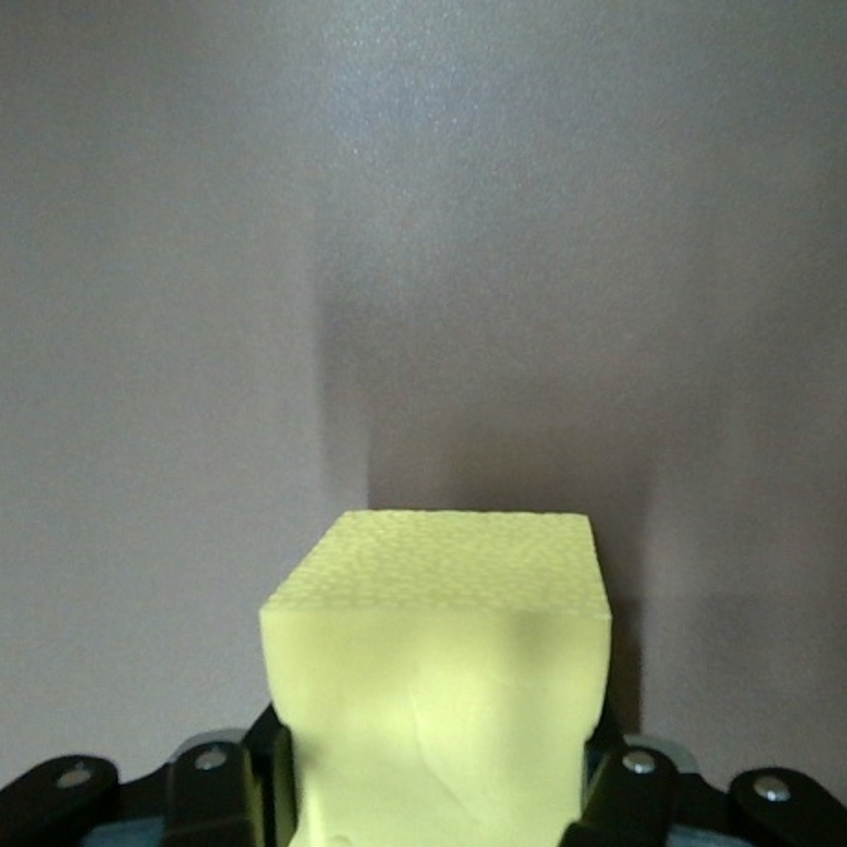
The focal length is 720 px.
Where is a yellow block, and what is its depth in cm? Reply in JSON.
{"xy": [437, 643], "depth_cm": 11.9}
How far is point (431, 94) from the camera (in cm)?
16.4
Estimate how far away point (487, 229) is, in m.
0.17
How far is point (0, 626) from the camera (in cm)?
20.3
